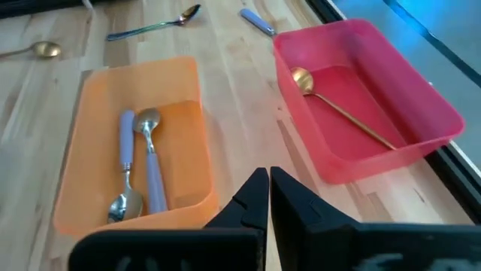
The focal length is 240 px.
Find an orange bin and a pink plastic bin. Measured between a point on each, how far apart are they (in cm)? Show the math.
Orange bin: pixel (158, 83), depth ≈ 30.6 cm
Pink plastic bin: pixel (366, 78), depth ≈ 32.1 cm
Gap in the image plane ≈ 27.0 cm
Depth gap = 32.1 - 30.6 = 1.5 cm
Distance = √(gap in the image plane² + depth gap²) = √(27.0² + 1.5²) = 27.0 cm
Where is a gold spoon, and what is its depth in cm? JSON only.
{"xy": [301, 74], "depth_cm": 31.9}
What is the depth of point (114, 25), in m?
0.45
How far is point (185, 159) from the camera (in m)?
0.28
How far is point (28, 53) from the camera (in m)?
0.42
